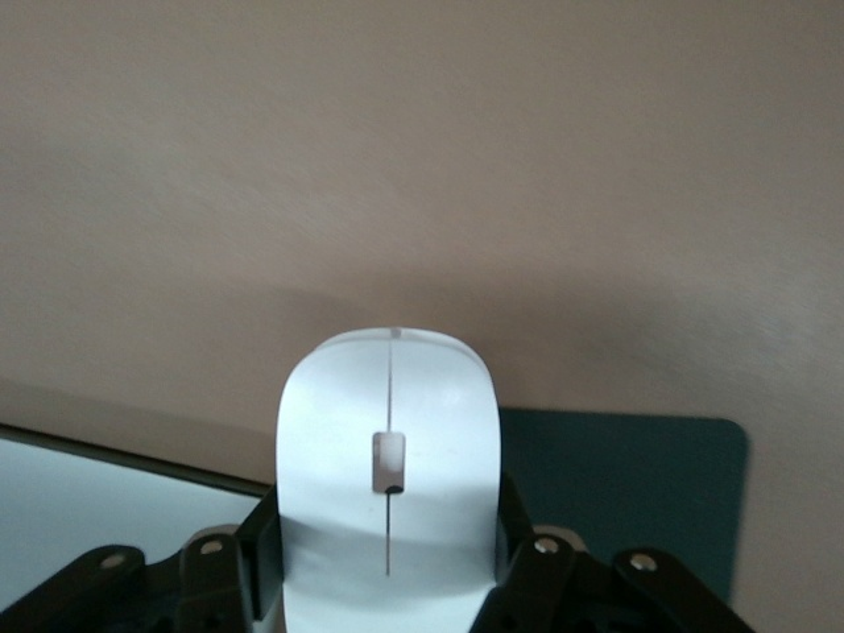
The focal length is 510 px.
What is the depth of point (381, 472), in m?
0.138
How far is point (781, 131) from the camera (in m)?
0.189
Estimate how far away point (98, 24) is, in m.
0.191
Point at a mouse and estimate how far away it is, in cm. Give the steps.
Pixel: (388, 438)
Opposite edges: (277, 480), (499, 480)
Span in pixels = 499 - 277 = 222 px
True span ~ 6.0 cm
Depth = focal length * true span / span in pixels = 510 * 6.0 / 222 = 13.8 cm
